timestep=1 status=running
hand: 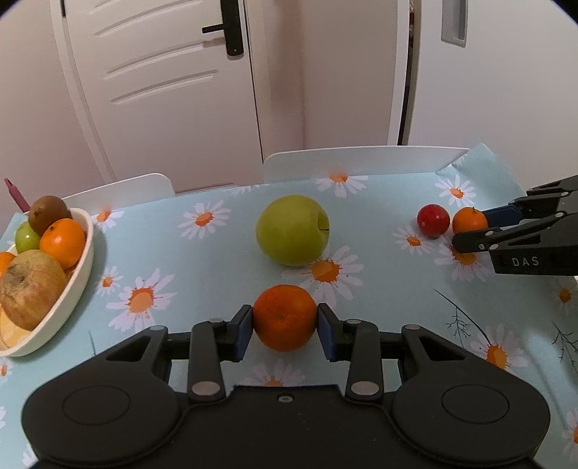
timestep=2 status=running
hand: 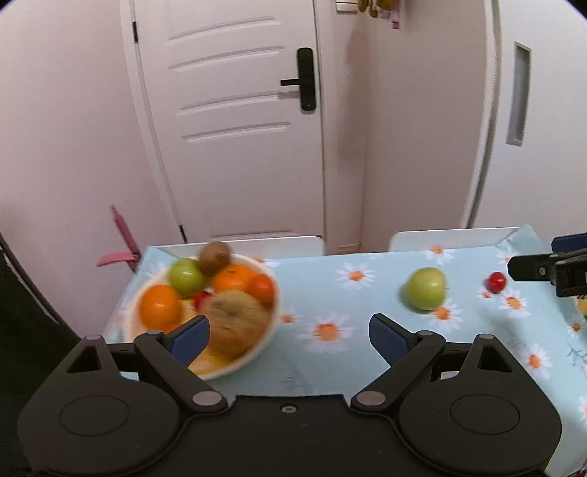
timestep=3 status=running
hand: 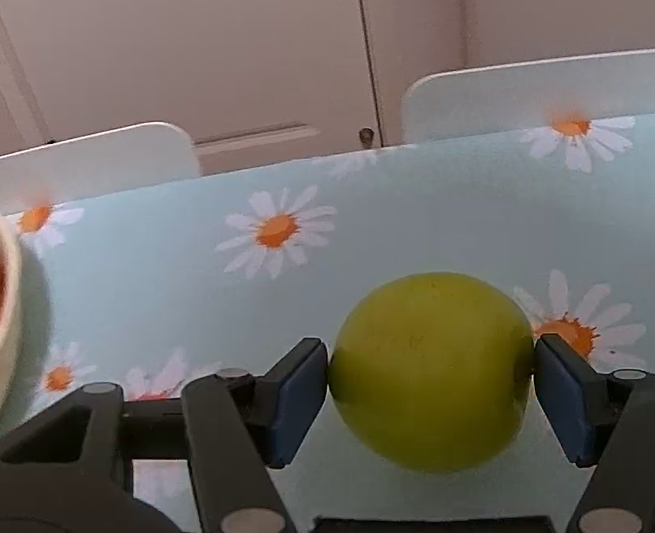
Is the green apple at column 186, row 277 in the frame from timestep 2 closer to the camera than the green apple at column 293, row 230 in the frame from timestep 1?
No
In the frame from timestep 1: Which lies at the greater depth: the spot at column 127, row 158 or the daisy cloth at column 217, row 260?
The spot at column 127, row 158
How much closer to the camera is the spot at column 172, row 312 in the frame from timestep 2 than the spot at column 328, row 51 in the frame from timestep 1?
21.2 cm
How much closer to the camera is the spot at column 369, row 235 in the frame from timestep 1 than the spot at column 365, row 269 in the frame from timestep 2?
15.6 cm
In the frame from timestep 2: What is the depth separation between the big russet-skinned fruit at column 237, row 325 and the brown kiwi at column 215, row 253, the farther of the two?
7.5 cm
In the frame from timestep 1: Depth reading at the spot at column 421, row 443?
3.9 cm
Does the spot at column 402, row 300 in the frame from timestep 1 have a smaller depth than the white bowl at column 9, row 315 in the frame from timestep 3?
Yes
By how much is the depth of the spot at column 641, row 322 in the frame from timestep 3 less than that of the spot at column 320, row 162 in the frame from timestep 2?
102.9 cm
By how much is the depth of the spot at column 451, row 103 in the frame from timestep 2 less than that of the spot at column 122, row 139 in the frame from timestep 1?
56.2 cm
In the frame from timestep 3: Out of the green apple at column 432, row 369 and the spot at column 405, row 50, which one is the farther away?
The spot at column 405, row 50
